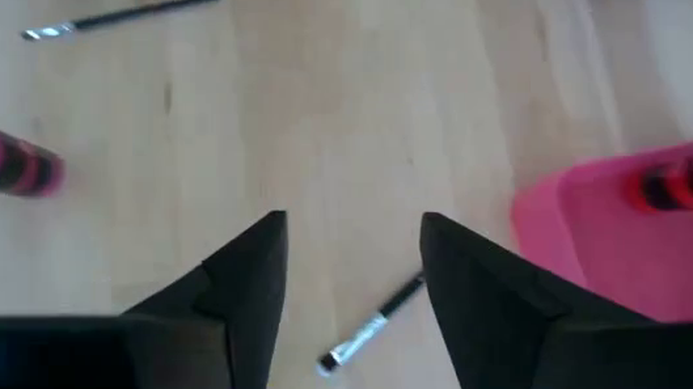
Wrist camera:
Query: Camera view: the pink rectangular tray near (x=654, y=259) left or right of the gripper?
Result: right
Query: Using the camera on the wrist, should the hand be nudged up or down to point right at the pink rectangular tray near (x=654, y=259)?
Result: down
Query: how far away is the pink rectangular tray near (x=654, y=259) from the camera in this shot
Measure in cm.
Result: 30.1
